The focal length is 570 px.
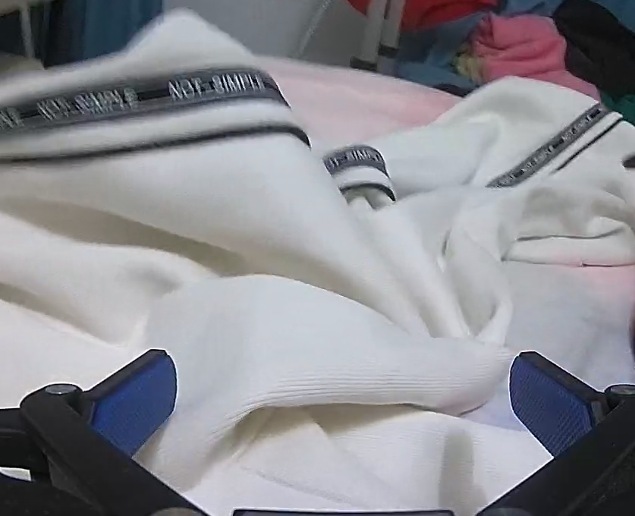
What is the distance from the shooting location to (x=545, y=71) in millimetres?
1277

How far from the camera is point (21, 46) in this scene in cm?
163.3

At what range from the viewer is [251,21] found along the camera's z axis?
1692 mm

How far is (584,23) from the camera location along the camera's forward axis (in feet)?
4.463

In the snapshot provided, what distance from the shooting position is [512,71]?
125.6 centimetres

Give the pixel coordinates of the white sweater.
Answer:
(97, 240)

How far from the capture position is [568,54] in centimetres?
129.8
